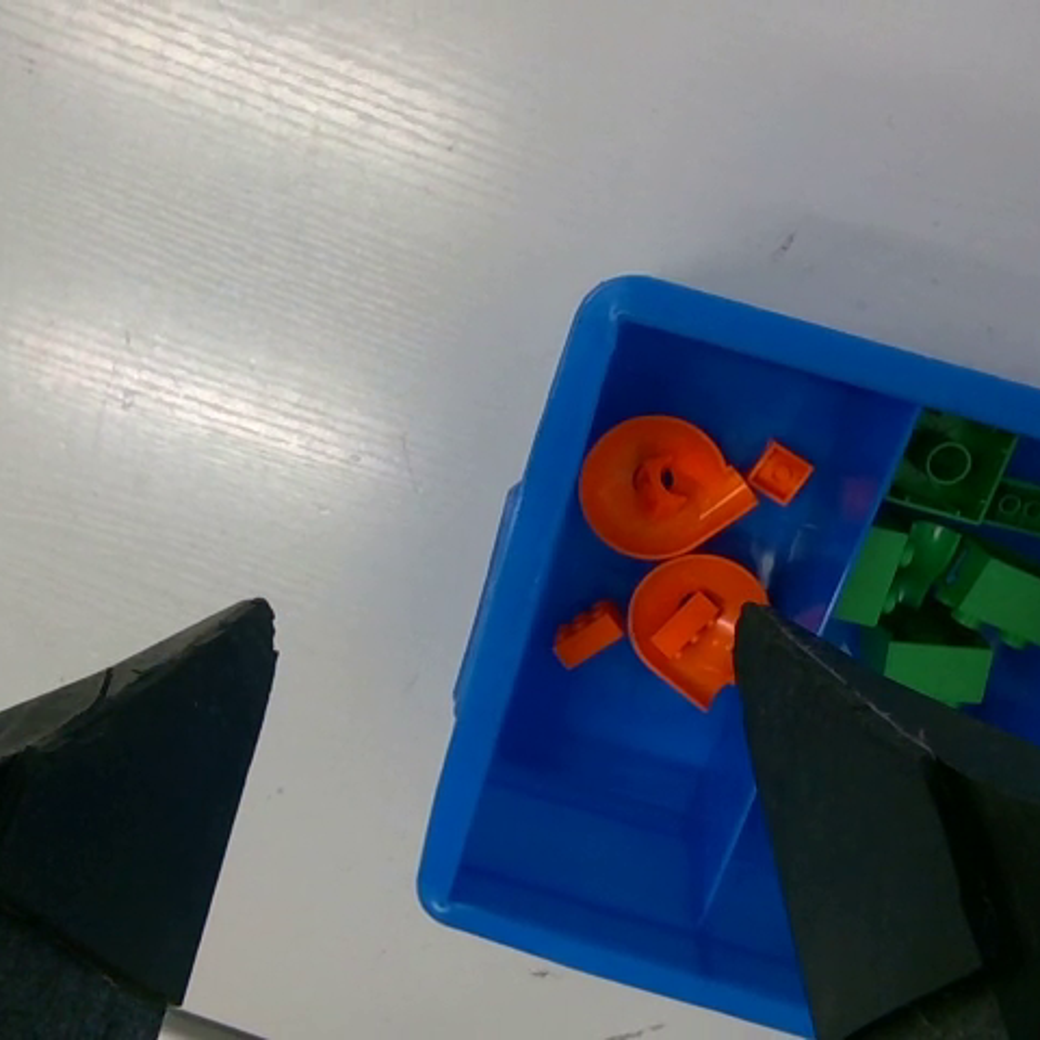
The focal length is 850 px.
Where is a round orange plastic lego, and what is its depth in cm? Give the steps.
Pixel: (690, 601)
Endpoints: (655, 672), (740, 565)
Span in pixels = sqrt((740 - 655)**2 + (672 - 565)**2) = 137 px
Actual span ~ 4.7 cm
Distance from the camera = focal length * actual span / span in pixels = 850 * 4.7 / 137 = 29.2 cm
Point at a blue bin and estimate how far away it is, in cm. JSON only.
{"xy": [596, 843], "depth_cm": 29.3}
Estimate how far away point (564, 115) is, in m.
0.263
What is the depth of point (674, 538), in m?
0.279
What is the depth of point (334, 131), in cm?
27.2
